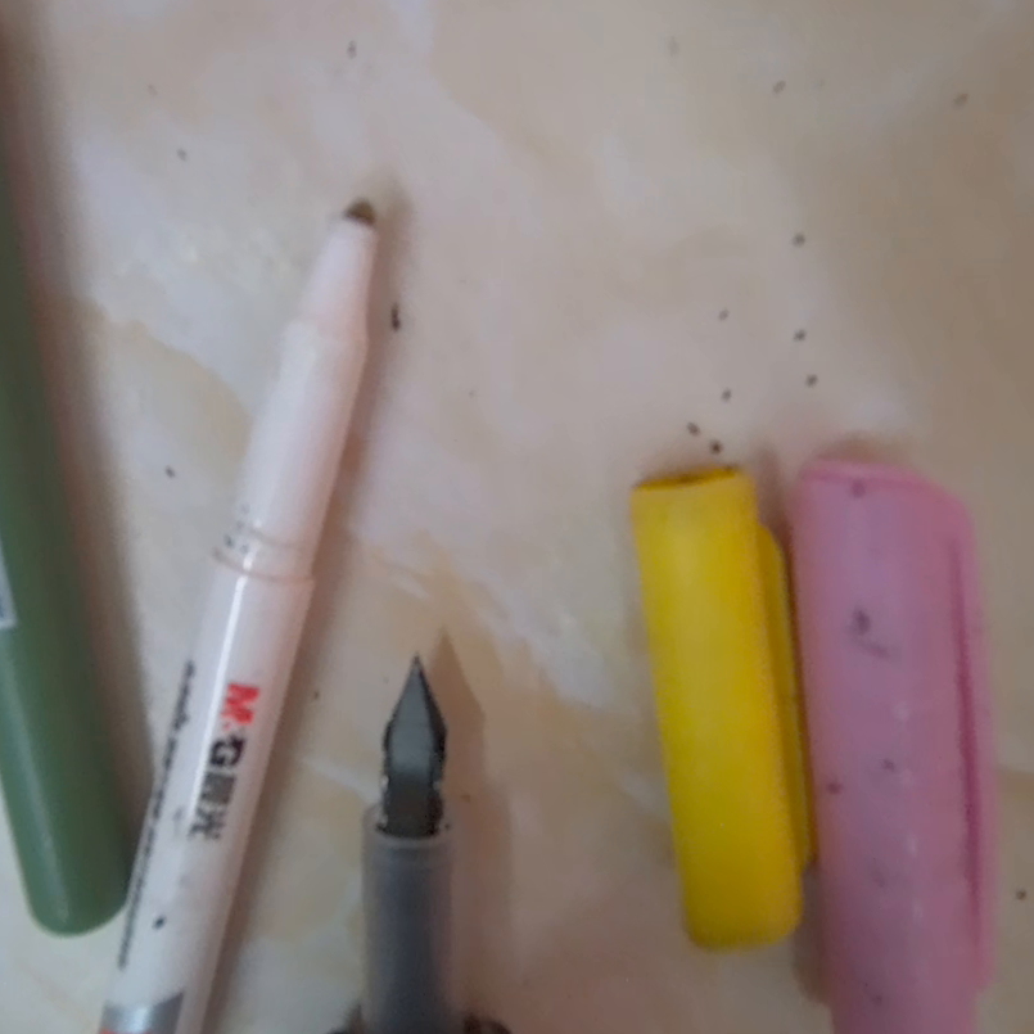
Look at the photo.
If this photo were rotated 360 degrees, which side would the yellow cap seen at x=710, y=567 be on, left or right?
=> right
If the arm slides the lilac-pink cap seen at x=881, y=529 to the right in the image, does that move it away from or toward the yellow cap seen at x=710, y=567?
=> away from
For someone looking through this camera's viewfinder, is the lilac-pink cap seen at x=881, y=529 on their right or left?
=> right
